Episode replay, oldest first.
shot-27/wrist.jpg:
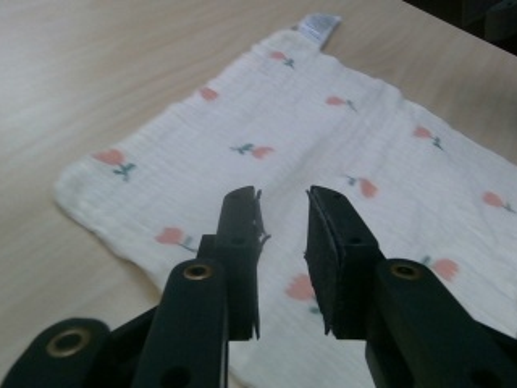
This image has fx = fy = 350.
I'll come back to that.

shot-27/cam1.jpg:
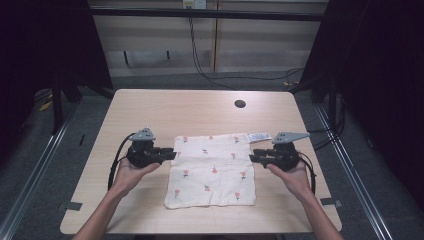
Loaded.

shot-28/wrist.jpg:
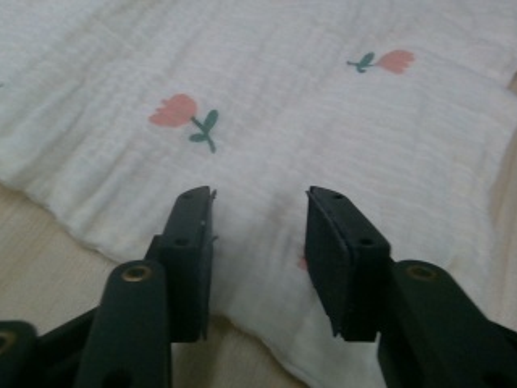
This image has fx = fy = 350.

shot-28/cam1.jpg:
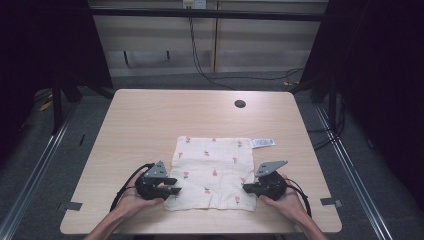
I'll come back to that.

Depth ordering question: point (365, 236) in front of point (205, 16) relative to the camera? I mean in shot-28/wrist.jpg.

Yes

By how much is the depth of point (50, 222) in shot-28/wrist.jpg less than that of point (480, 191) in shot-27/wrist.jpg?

17.0 cm

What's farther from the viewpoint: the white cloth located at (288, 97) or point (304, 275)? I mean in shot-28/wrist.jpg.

The white cloth located at (288, 97)

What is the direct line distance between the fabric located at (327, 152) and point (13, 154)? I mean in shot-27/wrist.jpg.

21.0 cm

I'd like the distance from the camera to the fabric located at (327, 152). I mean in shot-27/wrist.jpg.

26.8 cm

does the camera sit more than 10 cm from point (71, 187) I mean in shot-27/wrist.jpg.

Yes

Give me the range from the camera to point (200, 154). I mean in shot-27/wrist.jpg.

24.1 cm

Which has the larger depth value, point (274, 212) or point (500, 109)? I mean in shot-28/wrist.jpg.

Point (500, 109)

